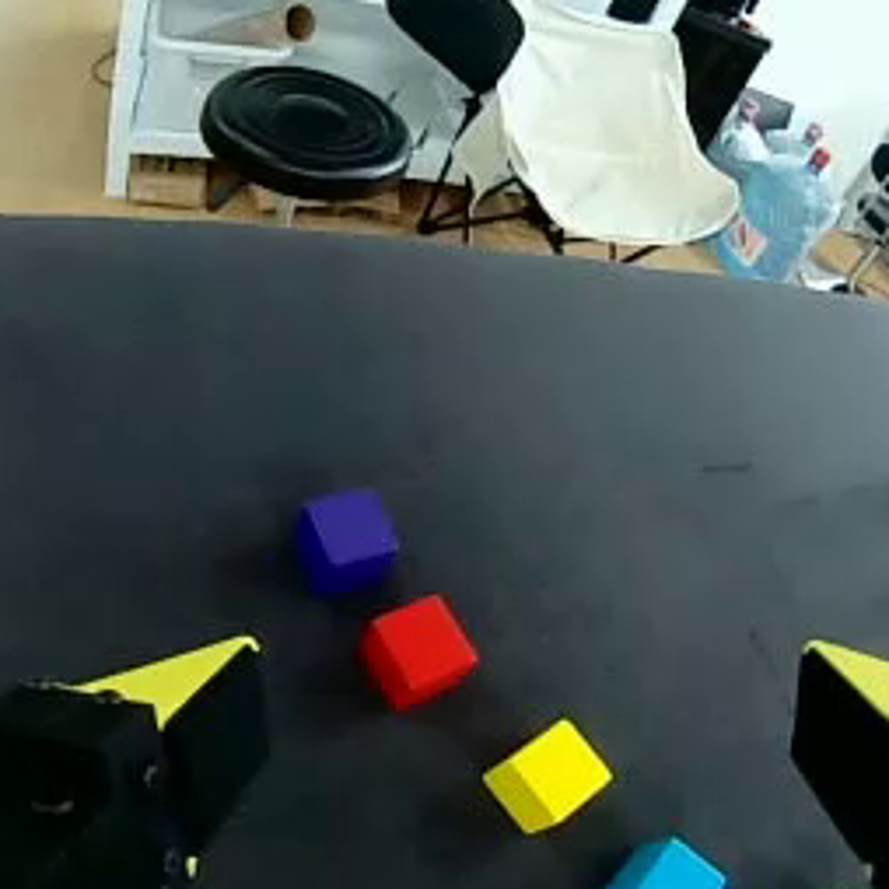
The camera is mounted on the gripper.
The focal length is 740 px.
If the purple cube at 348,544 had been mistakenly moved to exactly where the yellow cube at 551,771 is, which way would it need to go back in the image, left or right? Left.
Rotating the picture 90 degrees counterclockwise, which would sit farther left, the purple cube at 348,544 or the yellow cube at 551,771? The purple cube.
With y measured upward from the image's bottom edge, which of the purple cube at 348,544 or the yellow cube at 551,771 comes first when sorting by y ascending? The yellow cube.
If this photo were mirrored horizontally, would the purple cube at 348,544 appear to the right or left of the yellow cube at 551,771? Right.
